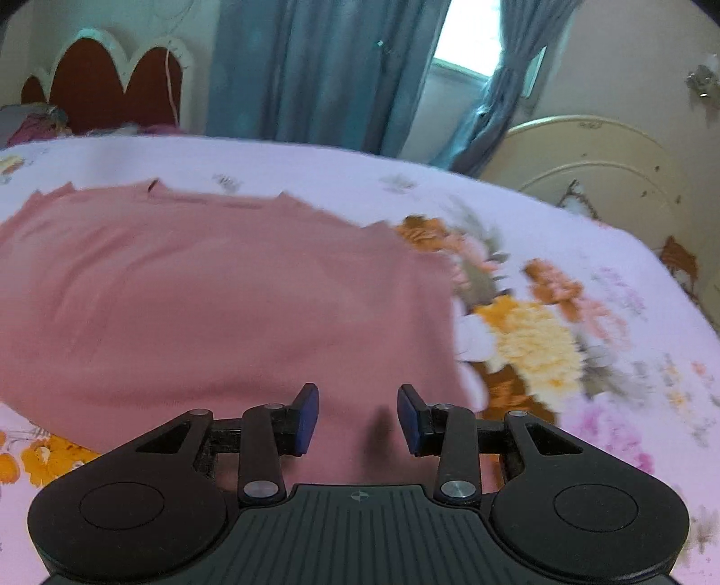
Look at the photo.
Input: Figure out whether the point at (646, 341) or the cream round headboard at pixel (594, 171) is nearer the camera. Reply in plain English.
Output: Between the cream round headboard at pixel (594, 171) and the point at (646, 341), the one that comes first in depth is the point at (646, 341).
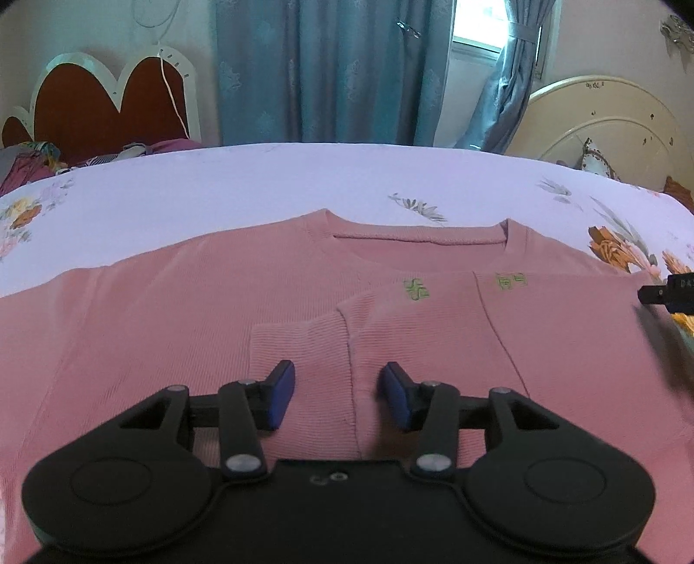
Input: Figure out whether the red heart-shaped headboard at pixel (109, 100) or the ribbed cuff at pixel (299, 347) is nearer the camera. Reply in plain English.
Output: Between the ribbed cuff at pixel (299, 347) and the red heart-shaped headboard at pixel (109, 100), the one that comes first in depth is the ribbed cuff.
